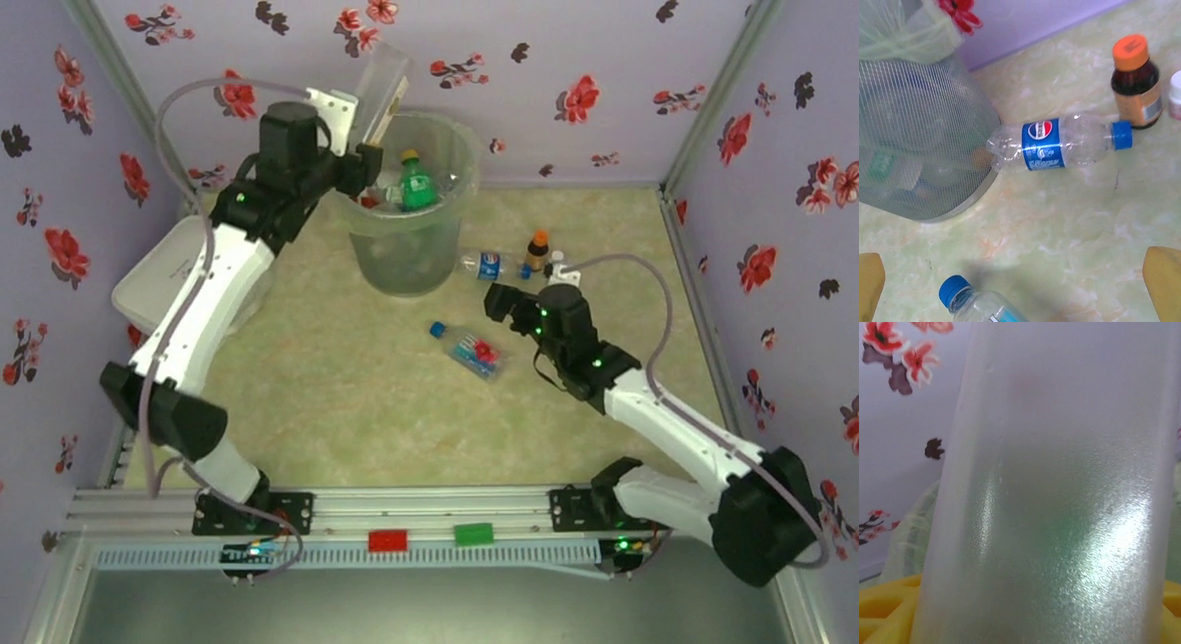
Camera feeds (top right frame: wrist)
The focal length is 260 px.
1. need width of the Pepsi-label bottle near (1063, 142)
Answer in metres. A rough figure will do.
About 0.05 metres, judging by the image.
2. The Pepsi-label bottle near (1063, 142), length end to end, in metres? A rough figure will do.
I'd say 0.15 metres.
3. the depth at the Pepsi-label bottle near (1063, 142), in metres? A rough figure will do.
0.27 metres or so.
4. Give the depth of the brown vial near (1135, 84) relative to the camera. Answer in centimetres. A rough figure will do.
Close to 24 centimetres.
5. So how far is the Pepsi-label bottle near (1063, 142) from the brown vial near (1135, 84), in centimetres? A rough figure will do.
Approximately 9 centimetres.
